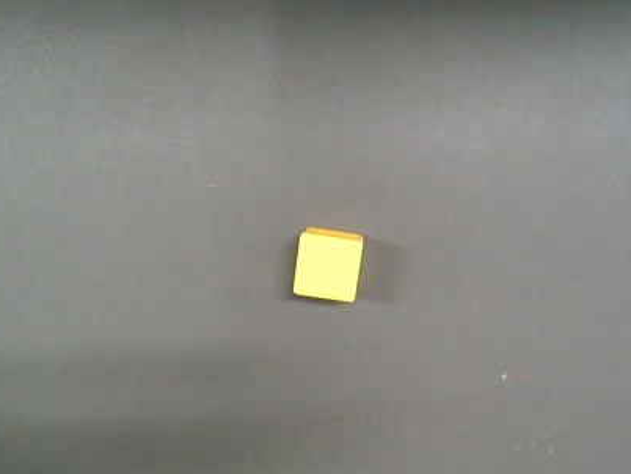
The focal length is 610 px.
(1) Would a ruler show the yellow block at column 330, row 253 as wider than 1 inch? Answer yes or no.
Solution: yes
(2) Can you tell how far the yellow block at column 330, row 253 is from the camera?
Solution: 19.1 inches
